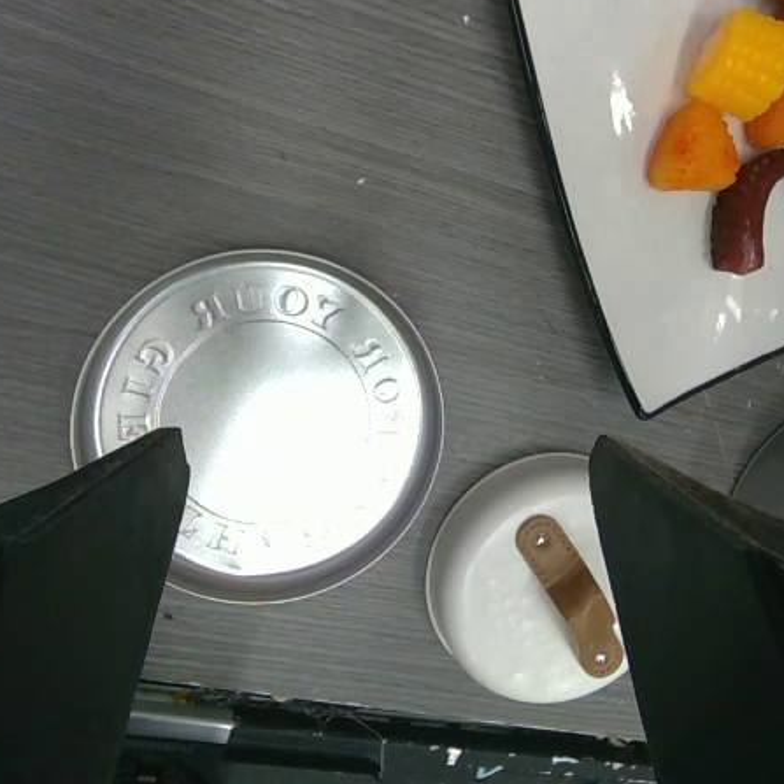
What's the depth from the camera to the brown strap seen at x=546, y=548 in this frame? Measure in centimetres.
27.5

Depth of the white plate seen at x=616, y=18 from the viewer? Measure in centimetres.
25.9

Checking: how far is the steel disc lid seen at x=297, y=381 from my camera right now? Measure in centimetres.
27.0

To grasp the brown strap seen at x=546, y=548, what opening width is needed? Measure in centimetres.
1.8

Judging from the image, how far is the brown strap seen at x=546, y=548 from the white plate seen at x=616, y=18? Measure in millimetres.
207

